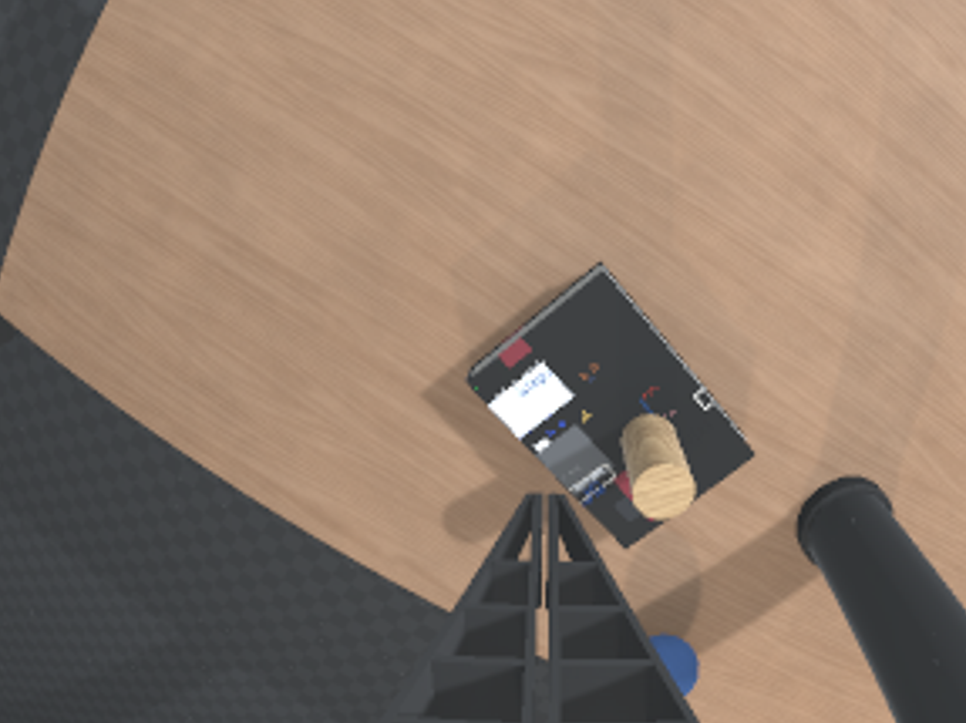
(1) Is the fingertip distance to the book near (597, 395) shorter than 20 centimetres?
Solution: Nope.
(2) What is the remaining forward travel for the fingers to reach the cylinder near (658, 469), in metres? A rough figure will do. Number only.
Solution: 0.26
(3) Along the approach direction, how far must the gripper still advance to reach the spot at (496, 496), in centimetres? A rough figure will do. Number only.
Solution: 37
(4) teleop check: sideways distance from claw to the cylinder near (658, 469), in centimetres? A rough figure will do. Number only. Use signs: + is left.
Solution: -7
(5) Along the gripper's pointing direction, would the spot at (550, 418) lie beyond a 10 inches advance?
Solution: Yep.
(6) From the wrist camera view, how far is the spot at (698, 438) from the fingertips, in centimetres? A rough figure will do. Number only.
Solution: 39
